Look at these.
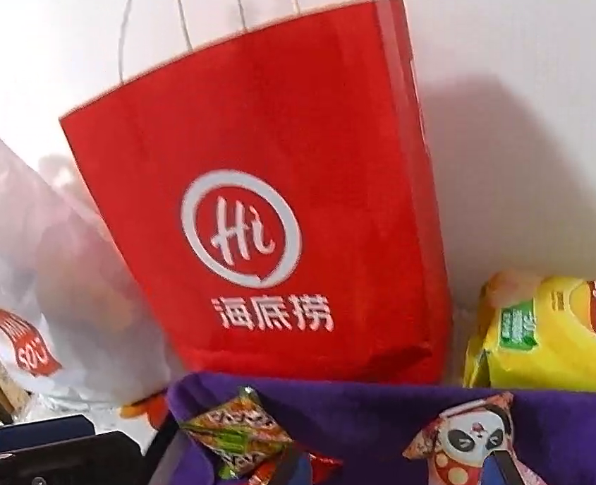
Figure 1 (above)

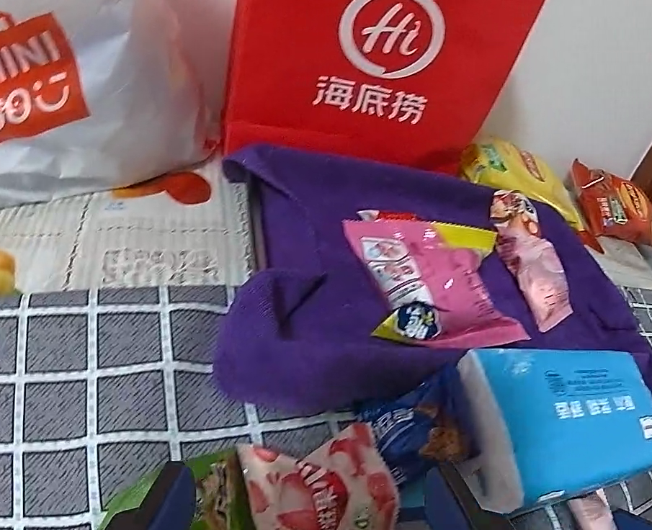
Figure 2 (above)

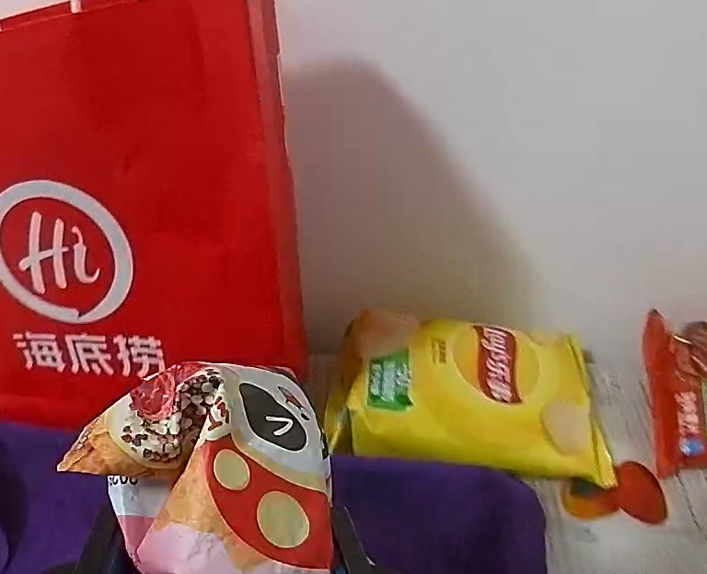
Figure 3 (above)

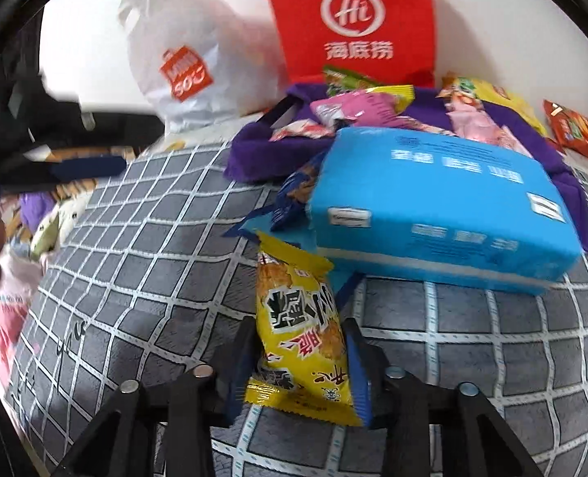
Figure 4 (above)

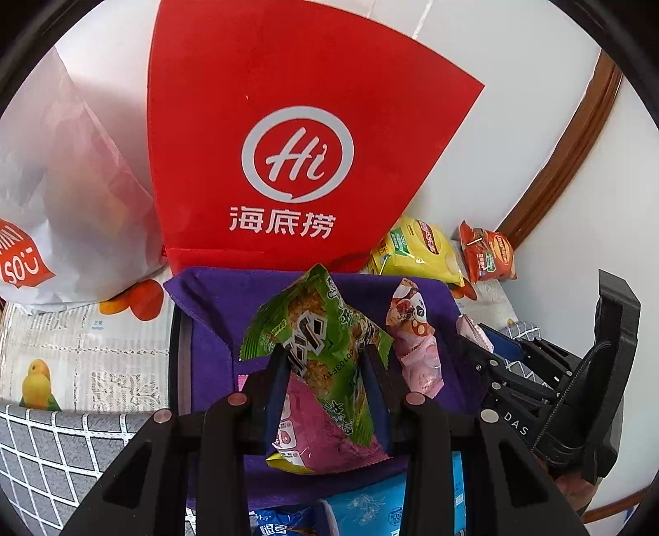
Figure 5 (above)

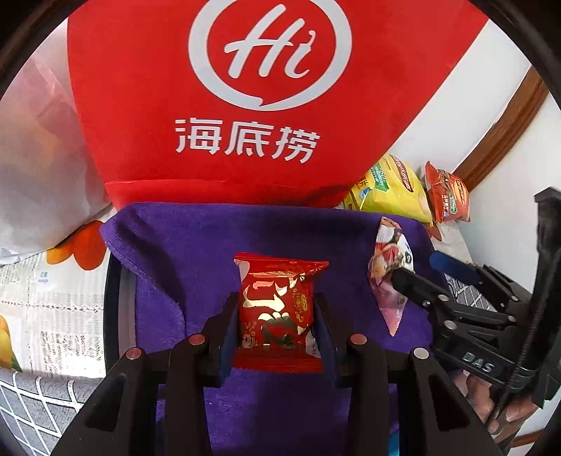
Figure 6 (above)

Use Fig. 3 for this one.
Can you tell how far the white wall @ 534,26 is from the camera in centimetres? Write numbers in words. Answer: thirty-three centimetres
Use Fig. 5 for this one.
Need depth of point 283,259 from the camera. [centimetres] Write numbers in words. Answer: twenty-six centimetres
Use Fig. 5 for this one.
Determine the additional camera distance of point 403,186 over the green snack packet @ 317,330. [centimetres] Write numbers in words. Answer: ten centimetres
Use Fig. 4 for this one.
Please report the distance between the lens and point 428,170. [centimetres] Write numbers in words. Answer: eleven centimetres
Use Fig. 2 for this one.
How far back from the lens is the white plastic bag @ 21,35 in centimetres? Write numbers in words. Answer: twenty centimetres
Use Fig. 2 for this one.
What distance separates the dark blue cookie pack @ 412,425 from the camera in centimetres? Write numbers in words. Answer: twenty-one centimetres
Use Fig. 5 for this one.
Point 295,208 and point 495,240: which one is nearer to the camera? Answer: point 295,208
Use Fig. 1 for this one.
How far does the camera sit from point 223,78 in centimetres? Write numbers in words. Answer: twenty-two centimetres
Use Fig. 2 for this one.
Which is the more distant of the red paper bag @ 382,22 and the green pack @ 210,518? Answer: the red paper bag
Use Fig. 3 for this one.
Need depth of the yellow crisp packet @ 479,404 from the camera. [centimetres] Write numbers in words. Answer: thirty-three centimetres
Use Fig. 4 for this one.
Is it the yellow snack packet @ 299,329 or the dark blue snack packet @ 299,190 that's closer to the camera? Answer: the yellow snack packet
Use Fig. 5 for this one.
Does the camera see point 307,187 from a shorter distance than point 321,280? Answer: no
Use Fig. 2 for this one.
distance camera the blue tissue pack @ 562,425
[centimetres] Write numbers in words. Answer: twenty centimetres
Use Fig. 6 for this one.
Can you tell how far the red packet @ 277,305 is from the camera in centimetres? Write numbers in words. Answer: ten centimetres
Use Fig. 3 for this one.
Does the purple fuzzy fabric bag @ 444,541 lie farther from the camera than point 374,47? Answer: no
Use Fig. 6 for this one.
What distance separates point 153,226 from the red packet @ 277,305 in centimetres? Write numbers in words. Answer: eleven centimetres
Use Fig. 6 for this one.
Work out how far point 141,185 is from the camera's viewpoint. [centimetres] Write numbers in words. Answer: fourteen centimetres
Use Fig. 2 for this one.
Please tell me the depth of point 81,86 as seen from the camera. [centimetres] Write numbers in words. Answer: twenty-five centimetres
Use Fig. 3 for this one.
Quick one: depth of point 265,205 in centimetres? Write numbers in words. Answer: twenty-four centimetres
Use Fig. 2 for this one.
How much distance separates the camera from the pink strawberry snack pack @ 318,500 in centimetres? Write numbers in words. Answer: seventeen centimetres
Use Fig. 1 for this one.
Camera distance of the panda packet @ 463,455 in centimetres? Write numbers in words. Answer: nineteen centimetres
